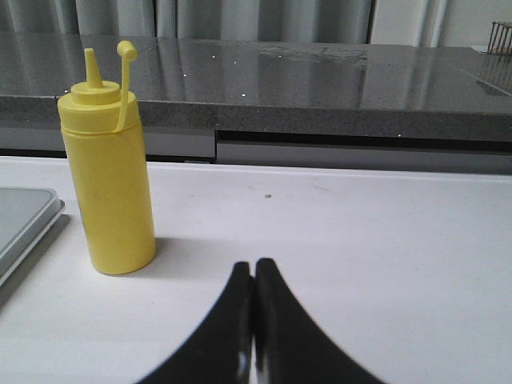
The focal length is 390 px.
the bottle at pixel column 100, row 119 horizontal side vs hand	Left
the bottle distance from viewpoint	302 millimeters
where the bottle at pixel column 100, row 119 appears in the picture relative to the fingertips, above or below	Above
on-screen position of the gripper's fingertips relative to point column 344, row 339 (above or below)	Above
